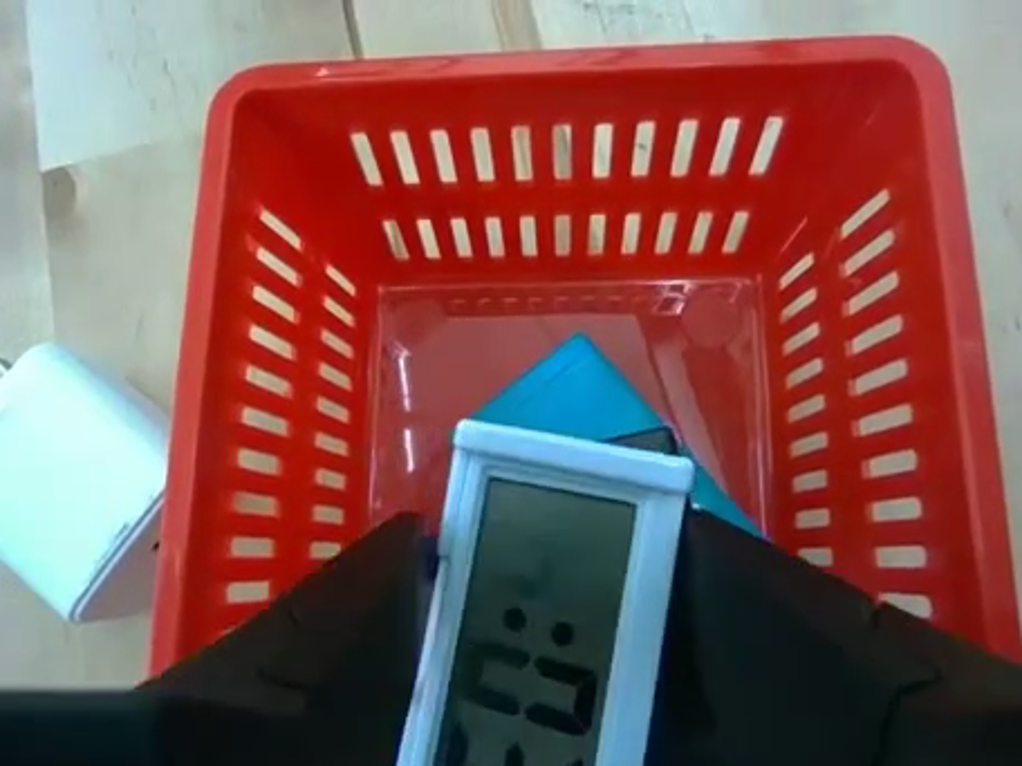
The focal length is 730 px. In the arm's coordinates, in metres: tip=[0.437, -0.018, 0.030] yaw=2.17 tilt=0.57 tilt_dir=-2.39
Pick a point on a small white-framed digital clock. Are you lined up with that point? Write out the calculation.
Small white-framed digital clock: at (539, 628)
Where the gripper would land: (557, 535)
Error right in the picture ≈ -0.003 m
Error up in the picture ≈ -0.013 m
Picture right, in the arm's axes = (cos(yaw), sin(yaw)) = (cos(2.17), sin(2.17)) = (-0.564, 0.826)
Picture up, in the arm's axes = (-sin(yaw), cos(yaw)) = (-0.826, -0.564)
Move = error right · picture right + error up · picture up = -0.003 · (-0.564, 0.826) + (-0.013) · (-0.826, -0.564) = (0.012, 0.005) m
New position = tip + move = (0.437, -0.018) + (0.012, 0.005) = (0.449, -0.013) m
Distance to move = √(0.012² + 0.005²) = 0.013 m
Lined up (within 0.02 m)? 0.013 < 0.02, so yes
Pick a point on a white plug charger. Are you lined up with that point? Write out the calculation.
White plug charger: at (50, 505)
Where the gripper would land: (557, 535)
Error right in the picture ≈ -0.093 m
Error up in the picture ≈ 0.007 m
Picture right, in the arm's axes = (cos(yaw), sin(yaw)) = (cos(2.17), sin(2.17)) = (-0.564, 0.826)
Picture up, in the arm's axes = (-sin(yaw), cos(yaw)) = (-0.826, -0.564)
Move = error right · picture right + error up · picture up = -0.093 · (-0.564, 0.826) + 0.007 · (-0.826, -0.564) = (0.047, -0.081) m
New position = tip + move = (0.437, -0.018) + (0.047, -0.081) = (0.484, -0.099) m
Distance to move = √(0.047² + (-0.081)²) = 0.094 m
Lined up (within 0.02 m)? 0.094 ≥ 0.02, so no
